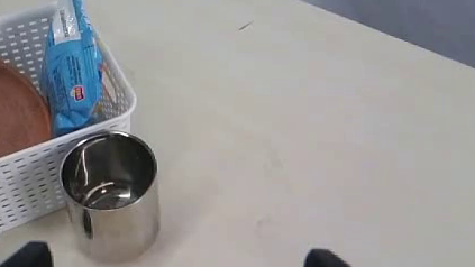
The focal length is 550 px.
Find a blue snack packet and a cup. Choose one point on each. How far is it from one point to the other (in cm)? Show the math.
Blue snack packet: pixel (70, 81), depth ≈ 41.2 cm
Cup: pixel (108, 174), depth ≈ 41.9 cm
Difference across the image ≈ 7.5 cm
Depth difference = 41.9 - 41.2 = 0.7 cm
Straight-line distance = √(difference across the image² + depth difference²) = √(7.5² + 0.7²) = 7.5 cm
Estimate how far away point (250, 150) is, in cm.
48.3
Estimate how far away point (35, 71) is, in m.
0.513
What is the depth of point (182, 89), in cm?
53.3
